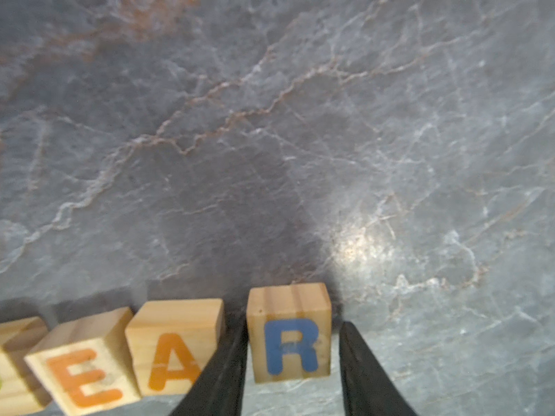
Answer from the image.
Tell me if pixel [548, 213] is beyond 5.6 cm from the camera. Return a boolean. True
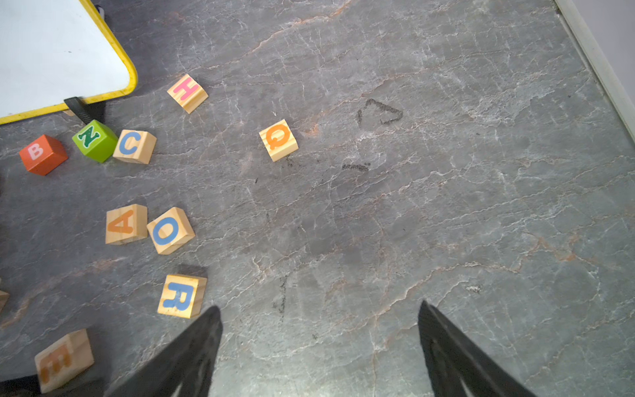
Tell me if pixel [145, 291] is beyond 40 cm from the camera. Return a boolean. False
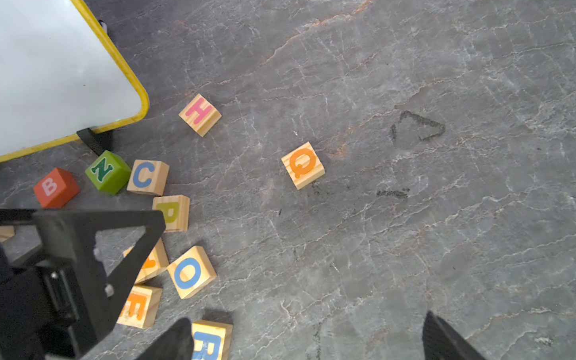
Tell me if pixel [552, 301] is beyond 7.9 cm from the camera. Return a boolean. True
